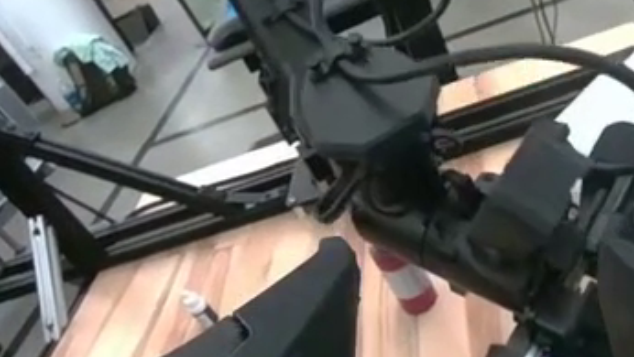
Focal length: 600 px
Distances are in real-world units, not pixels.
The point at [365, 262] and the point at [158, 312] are 256 mm apart.
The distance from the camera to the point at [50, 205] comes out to 798 mm.
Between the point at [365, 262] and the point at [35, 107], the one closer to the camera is the point at [365, 262].
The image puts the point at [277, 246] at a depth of 707 mm.
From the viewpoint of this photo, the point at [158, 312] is 715 mm away.
